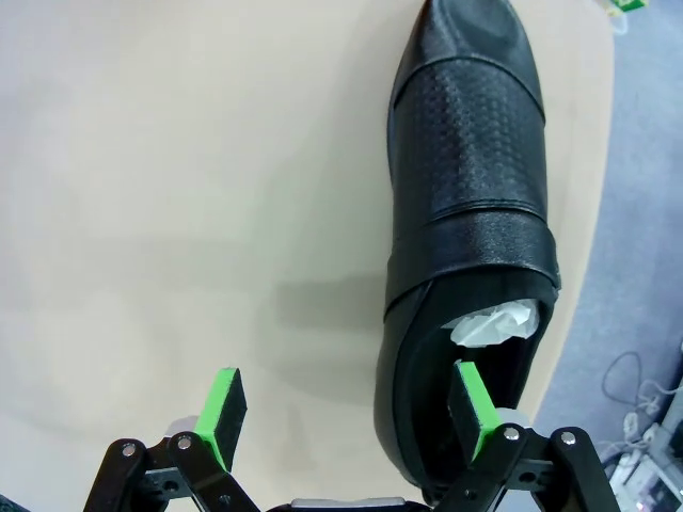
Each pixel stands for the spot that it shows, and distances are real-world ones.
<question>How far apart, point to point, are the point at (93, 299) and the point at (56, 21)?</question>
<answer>~20.3 cm</answer>
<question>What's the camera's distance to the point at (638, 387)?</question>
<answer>~132.4 cm</answer>
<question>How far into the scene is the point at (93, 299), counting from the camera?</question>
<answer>~22.8 cm</answer>
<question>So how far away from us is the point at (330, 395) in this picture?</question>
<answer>~24.6 cm</answer>
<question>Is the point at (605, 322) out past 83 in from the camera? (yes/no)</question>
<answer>no</answer>
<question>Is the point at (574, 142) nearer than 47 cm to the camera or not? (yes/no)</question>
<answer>yes</answer>
